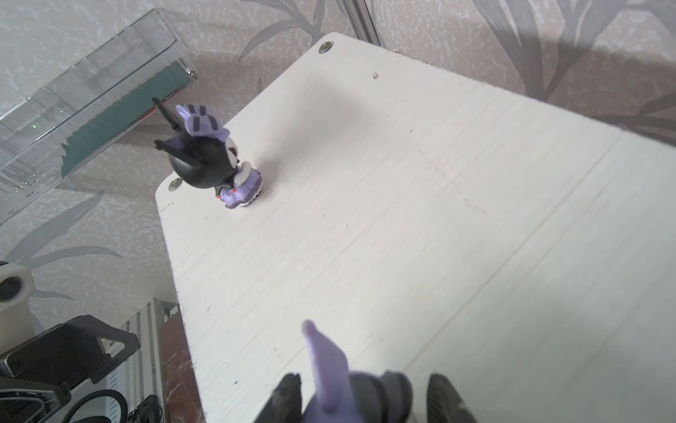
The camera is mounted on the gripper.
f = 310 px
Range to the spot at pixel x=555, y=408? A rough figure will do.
0.09 meters
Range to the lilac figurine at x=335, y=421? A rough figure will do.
0.08 meters
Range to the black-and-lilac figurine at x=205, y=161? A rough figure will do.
0.17 meters
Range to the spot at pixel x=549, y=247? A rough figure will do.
0.11 meters
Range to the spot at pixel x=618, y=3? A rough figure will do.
0.26 meters
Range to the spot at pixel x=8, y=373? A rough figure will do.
0.30 meters
